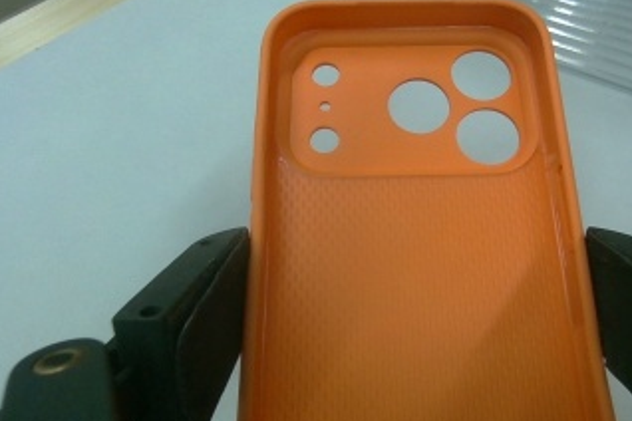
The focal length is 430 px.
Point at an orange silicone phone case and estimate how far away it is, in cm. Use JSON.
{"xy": [422, 360], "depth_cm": 8.6}
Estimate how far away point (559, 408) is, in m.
0.08
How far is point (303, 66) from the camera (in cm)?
10.5
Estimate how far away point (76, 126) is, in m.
0.23
